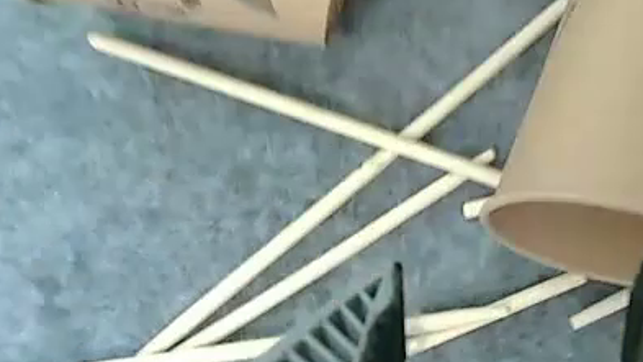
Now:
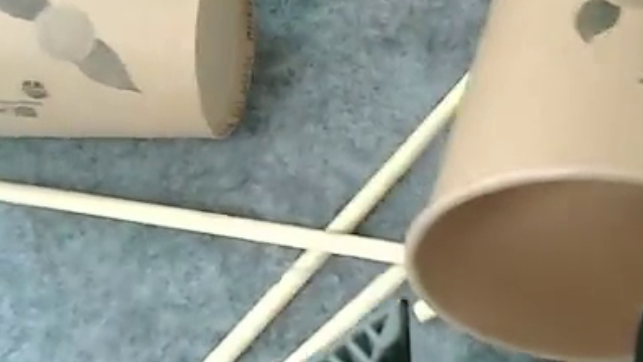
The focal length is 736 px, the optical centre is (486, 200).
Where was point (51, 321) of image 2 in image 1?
[170, 165]
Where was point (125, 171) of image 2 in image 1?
[233, 45]
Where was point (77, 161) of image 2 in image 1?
[191, 28]
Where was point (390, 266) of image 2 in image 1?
[449, 170]
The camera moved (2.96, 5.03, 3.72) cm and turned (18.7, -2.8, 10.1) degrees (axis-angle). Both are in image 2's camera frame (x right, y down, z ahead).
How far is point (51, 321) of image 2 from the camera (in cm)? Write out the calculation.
In image 1: (170, 165)
Lens distortion: small
Without the rotation = (170, 165) rotated by (-18.7, 2.8, -10.1) degrees = (217, 464)
Parallax in x = 217 − 51 = 166 px
Pixels from centre = 217 − 486 = -269 px
Depth = (focal length × move right − pixels from centre × move ahead) ÷ parallax = (736 × 2.96 − (-269) × 3.72) ÷ 166 = (2178.56 − (-1000.68)) ÷ 166 = 3179.24 ÷ 166 = 19.2 cm
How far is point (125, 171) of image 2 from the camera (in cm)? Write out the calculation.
In image 1: (233, 45)
Lens distortion: small
Without the rotation = (233, 45) rotated by (-18.7, 2.8, -10.1) degrees = (272, 330)
Parallax in y = 330 − 171 = 159 px
Pixels from centre = 330 − 200 = 130 px
Depth = (focal length × move down − pixels from centre × move ahead) ÷ parallax = (736 × 5.03 − 130 × 3.72) ÷ 159 = (3702.08 − 483.6) ÷ 159 = 3218.48 ÷ 159 = 20.2 cm
